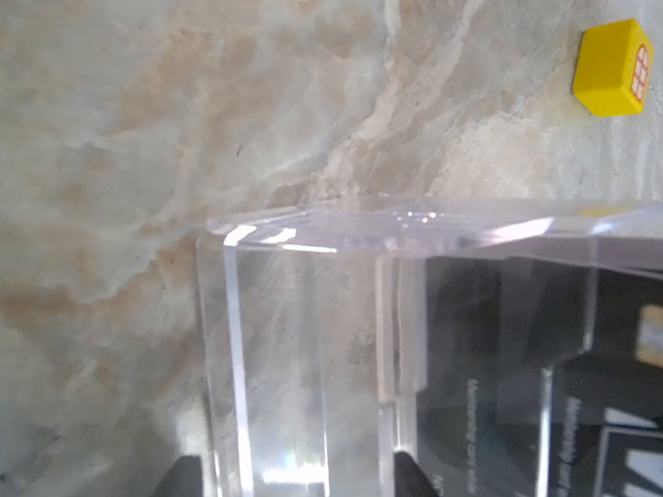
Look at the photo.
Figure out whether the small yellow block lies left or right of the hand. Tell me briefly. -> Easy: right.
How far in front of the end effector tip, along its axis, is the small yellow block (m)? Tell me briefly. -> Roughly 0.141 m ahead of the tips.
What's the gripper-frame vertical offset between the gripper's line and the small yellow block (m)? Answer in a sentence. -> You need 0.058 m up.
